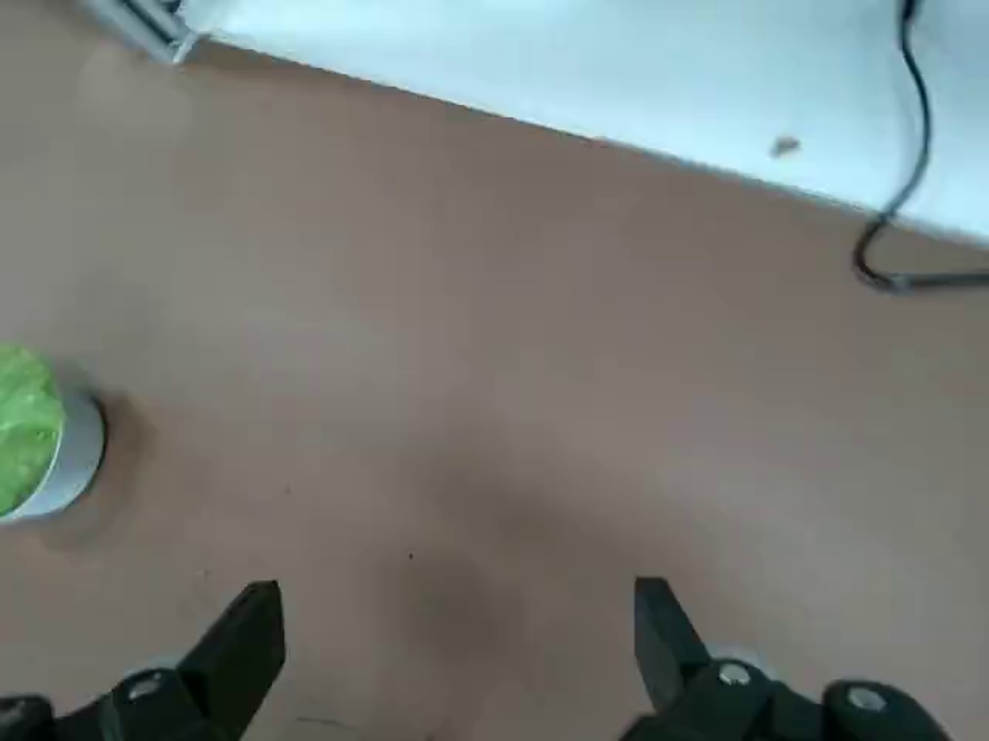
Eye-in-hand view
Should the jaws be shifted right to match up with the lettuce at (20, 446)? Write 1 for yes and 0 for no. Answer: 0
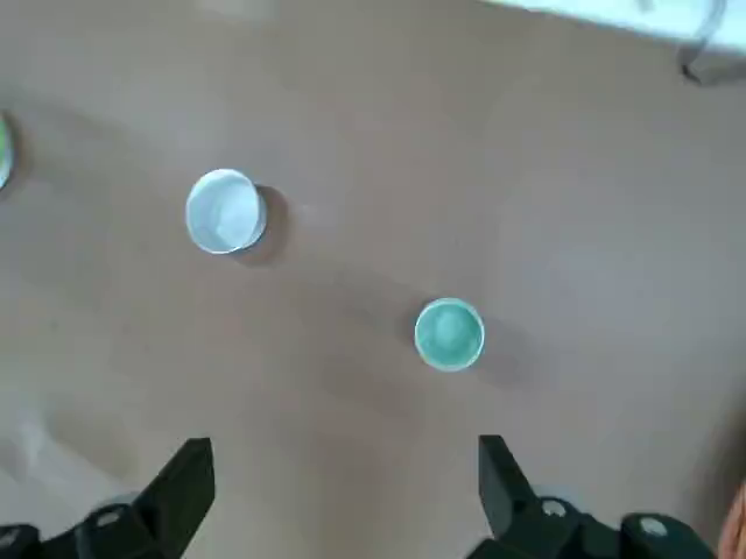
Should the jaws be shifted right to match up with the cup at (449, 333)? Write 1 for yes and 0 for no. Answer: 1
